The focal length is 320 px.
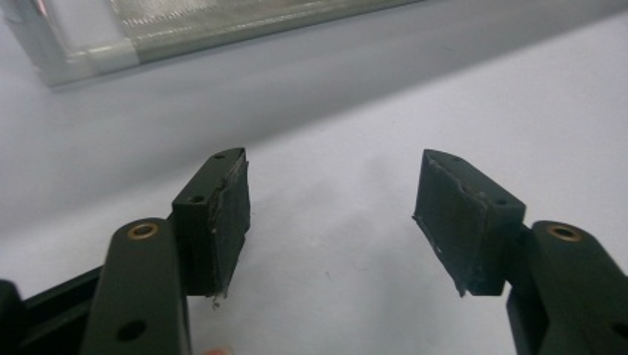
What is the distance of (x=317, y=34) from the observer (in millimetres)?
172

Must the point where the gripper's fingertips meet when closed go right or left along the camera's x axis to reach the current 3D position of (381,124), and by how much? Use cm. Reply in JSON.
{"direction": "right", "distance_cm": 2.6}

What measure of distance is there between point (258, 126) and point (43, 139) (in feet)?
0.252

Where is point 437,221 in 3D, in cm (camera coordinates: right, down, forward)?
(3.5, 1.2, 9.2)

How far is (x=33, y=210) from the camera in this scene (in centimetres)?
10.2

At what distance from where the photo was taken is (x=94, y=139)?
0.387 ft

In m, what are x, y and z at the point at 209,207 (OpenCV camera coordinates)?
(-0.022, 0.006, 0.067)

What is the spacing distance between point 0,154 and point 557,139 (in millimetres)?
241

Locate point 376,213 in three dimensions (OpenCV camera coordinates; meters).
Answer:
(0.024, 0.014, 0.124)

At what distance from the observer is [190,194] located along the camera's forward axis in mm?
71

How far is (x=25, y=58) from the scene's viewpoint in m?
0.130

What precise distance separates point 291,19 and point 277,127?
7.0 cm

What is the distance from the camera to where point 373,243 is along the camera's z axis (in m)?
0.117

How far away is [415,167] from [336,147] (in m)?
0.035

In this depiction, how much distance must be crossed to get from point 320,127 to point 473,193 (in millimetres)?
77

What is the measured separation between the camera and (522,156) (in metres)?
0.155

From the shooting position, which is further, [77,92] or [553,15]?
[553,15]

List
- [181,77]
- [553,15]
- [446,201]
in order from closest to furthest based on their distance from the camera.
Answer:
[446,201] → [181,77] → [553,15]

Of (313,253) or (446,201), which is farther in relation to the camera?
(313,253)

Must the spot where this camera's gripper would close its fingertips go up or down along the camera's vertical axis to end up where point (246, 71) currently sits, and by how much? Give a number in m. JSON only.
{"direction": "up", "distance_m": 0.045}

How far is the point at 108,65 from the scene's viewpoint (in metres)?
0.131

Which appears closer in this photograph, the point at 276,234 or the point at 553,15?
the point at 276,234

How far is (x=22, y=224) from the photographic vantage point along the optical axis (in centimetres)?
9.9

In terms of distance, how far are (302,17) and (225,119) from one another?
78 mm

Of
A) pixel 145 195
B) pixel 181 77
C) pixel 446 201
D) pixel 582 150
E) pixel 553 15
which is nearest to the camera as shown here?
pixel 446 201

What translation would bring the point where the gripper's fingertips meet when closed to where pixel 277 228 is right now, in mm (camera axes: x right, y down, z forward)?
(-18, 23, 6)

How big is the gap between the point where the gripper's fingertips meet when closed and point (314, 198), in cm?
2.0
